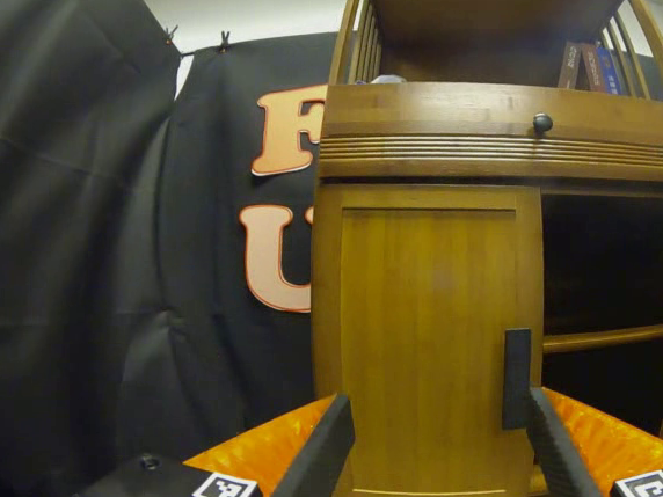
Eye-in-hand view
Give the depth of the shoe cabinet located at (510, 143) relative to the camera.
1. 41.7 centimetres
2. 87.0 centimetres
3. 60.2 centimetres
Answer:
1
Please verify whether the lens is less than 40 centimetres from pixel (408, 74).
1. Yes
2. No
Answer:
2
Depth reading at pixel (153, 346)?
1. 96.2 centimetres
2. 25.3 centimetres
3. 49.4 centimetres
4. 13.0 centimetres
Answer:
1
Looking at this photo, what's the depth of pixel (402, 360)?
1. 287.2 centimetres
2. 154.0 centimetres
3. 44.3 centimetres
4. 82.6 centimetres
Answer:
3
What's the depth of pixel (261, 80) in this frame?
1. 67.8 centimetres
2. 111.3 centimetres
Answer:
2
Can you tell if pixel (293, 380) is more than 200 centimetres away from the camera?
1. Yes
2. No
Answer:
2
